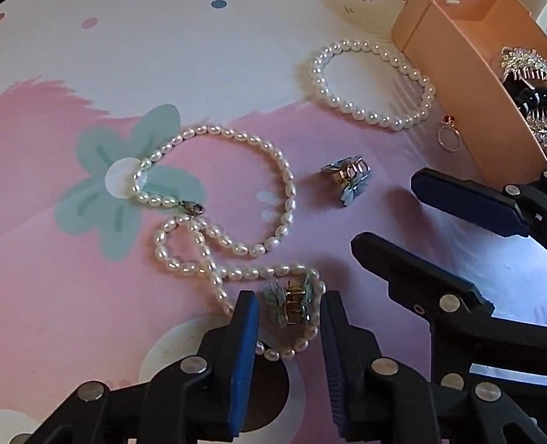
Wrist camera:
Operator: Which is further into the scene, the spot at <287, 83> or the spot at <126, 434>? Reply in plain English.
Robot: Between the spot at <287, 83> and the spot at <126, 434>, the greater distance from the camera belongs to the spot at <287, 83>.
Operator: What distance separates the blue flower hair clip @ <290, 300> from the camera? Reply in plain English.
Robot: The distance from the camera to the blue flower hair clip @ <290, 300> comes out to 5.2 inches.
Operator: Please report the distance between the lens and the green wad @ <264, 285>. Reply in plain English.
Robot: I don't see any green wad in this image.
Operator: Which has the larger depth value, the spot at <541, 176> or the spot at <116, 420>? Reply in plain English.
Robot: Of the spot at <541, 176> and the spot at <116, 420>, the camera is farther from the spot at <541, 176>.
